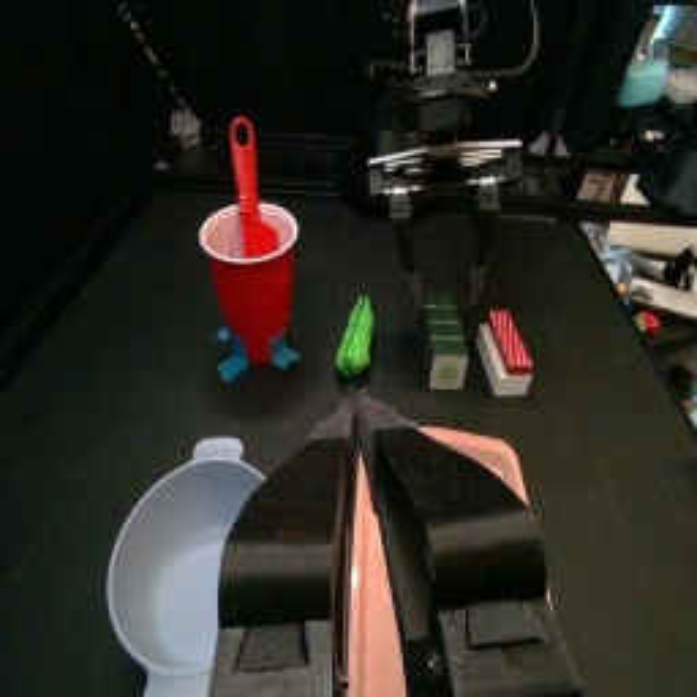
- Estimate the extra distance from the camera to point [447, 230] compared with point [93, 338].
[1] 17.5 cm [2] 26.3 cm [3] 11.6 cm
- [1] 17.5 cm
- Can you tell how far point [281, 431] is from the camera?
[1] 78.5 cm [2] 138.0 cm [3] 25.4 cm [4] 44.7 cm
- [4] 44.7 cm
- Of the two, point [102, 600] and point [613, 456], which is closest to the camera?
[1] point [102, 600] [2] point [613, 456]
- [1] point [102, 600]
- Measure the straight-line distance from point [281, 431] to point [439, 341].
[1] 8.7 cm [2] 18.3 cm [3] 38.4 cm [4] 80.6 cm
- [2] 18.3 cm
- From the camera, how far is point [439, 341]?
[1] 46.3 cm [2] 292.3 cm [3] 85.5 cm [4] 158.1 cm
- [1] 46.3 cm
- How far away from the viewer does point [314, 556] sit?
[1] 2.0 cm [2] 6.2 cm [3] 3.5 cm [4] 10.8 cm
- [2] 6.2 cm
